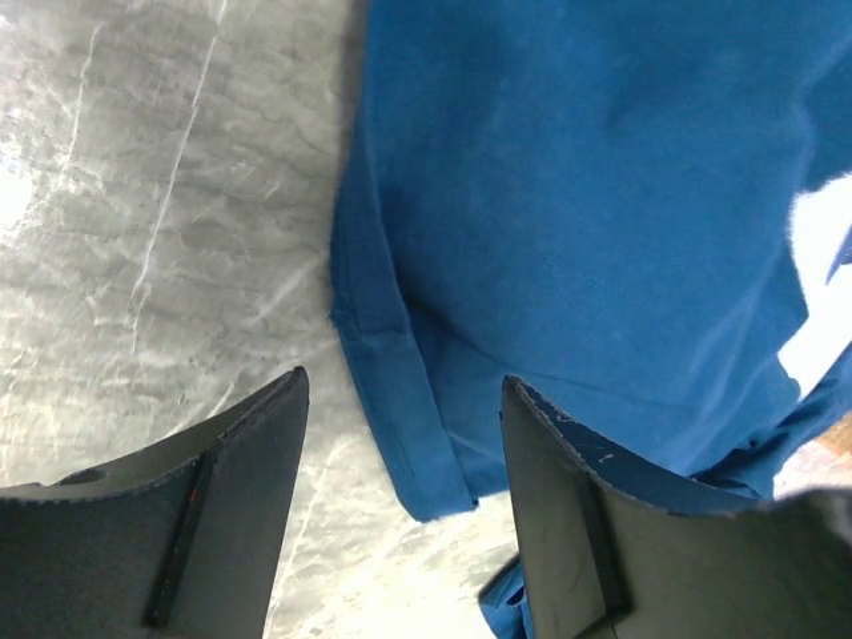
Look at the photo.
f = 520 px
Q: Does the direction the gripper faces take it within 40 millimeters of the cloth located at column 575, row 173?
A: No
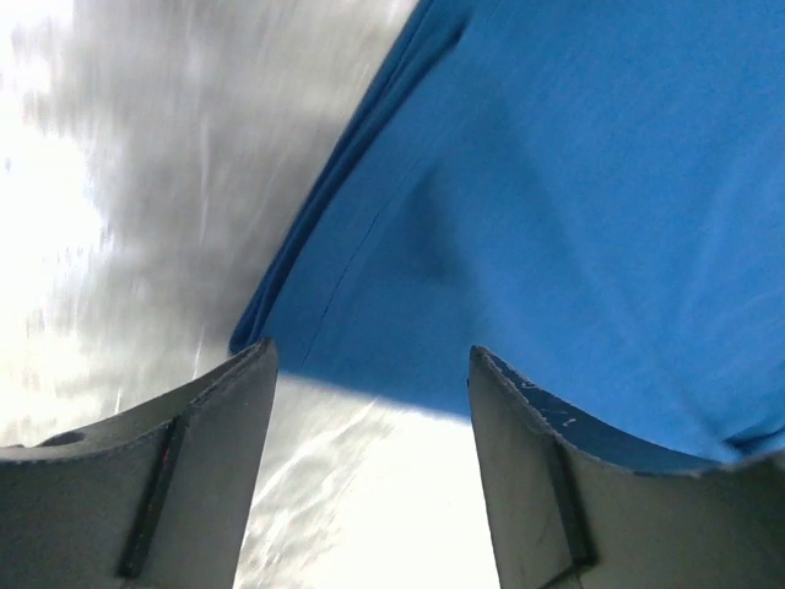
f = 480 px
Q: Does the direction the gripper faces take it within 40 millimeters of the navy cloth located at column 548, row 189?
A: No
